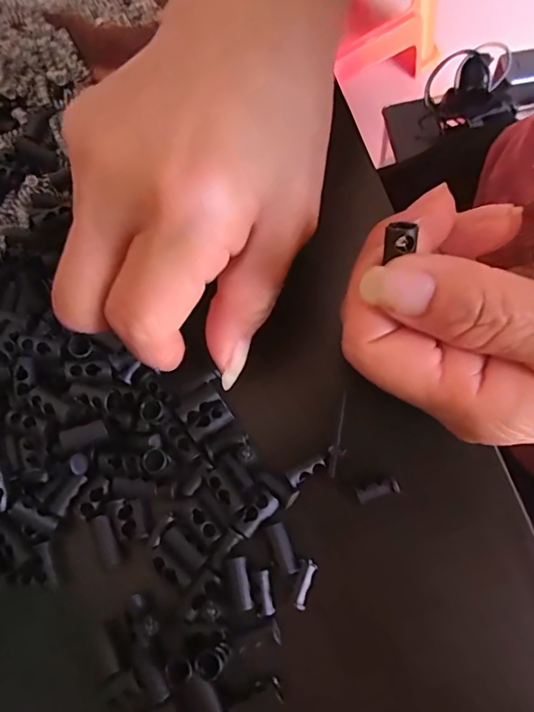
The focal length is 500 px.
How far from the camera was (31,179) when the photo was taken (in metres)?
0.236

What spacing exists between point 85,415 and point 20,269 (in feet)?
0.247

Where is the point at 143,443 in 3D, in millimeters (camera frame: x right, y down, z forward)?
(-49, 35, 196)

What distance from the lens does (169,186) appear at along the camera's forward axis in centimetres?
13.1

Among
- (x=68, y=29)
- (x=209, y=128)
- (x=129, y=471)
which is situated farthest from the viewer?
(x=68, y=29)

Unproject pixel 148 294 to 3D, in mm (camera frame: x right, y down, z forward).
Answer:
(-34, -17, 144)

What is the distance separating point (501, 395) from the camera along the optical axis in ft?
0.450

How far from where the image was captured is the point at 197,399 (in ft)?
0.652

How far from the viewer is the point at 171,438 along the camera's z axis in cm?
19.4

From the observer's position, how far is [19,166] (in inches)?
9.41

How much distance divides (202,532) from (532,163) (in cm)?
31.3

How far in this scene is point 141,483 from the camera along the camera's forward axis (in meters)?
0.191

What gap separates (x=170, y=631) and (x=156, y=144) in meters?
0.165

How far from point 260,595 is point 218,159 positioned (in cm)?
14.3

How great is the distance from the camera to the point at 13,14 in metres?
0.256

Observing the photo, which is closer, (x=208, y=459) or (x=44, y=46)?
(x=208, y=459)

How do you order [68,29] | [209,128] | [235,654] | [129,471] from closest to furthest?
[209,128], [235,654], [129,471], [68,29]

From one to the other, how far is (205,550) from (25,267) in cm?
14.7

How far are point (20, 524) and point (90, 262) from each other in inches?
4.34

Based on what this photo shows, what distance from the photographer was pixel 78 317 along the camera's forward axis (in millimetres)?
159

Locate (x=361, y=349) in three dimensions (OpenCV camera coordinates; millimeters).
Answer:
(28, -2, 149)

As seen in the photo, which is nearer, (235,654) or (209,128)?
(209,128)

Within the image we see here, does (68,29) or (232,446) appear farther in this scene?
(68,29)
